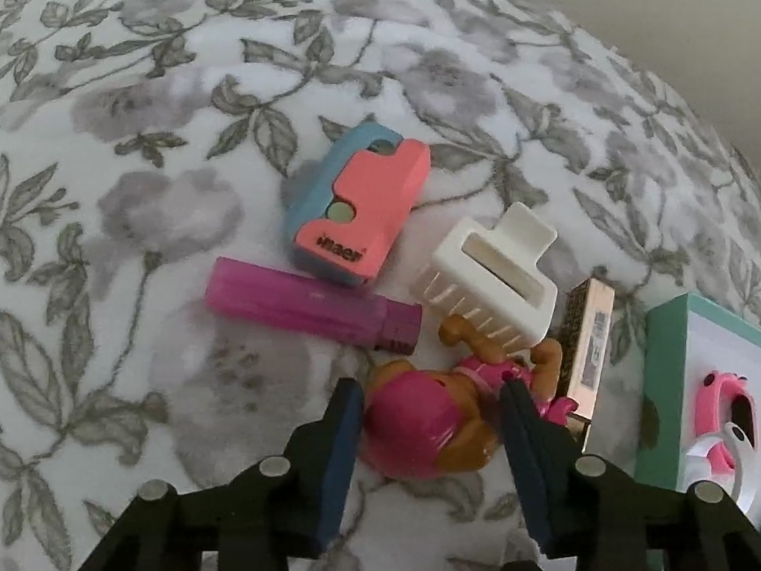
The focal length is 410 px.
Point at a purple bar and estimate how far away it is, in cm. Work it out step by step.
Position in the image: (248, 291)
Edge pixels: (307, 332), (320, 281)
Apparent size = √((320 − 307)² + (332 − 281)²) = 53 px
Actual size ≈ 1.9 cm
Depth = focal length × actual size ÷ apparent size = 410 × 1.9 ÷ 53 = 14.7 cm
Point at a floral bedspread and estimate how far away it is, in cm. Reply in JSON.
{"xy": [115, 104], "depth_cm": 15.0}
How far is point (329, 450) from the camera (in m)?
0.08
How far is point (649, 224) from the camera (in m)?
0.23
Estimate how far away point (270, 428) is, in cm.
13.2
